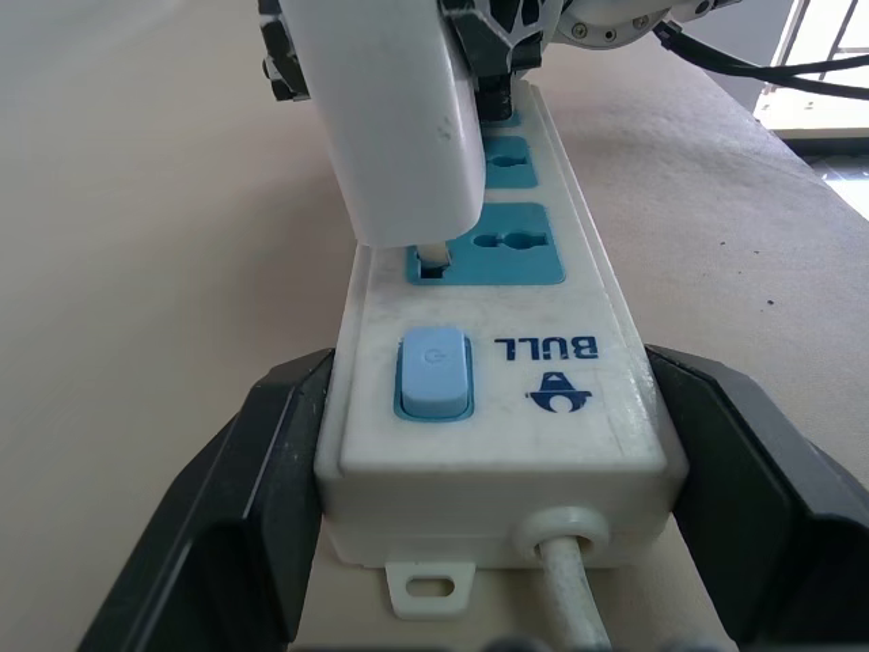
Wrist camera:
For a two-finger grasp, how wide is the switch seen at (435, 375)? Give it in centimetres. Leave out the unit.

1.2

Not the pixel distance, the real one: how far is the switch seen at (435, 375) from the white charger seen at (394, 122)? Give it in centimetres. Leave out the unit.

4.0

